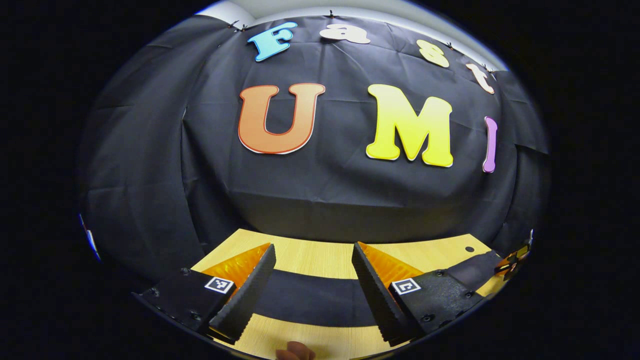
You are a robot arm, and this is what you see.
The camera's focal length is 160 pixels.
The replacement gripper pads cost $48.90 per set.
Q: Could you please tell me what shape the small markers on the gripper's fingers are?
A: The small markers on the gripper's fingers are square.
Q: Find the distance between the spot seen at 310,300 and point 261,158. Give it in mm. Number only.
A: 470
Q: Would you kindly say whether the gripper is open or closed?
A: The gripper is open.
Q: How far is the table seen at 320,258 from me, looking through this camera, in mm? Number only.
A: 446
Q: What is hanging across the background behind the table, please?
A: A black cloth
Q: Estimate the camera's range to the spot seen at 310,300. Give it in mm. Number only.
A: 291
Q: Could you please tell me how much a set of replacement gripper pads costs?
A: $48.90 per set
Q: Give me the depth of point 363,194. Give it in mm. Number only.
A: 465
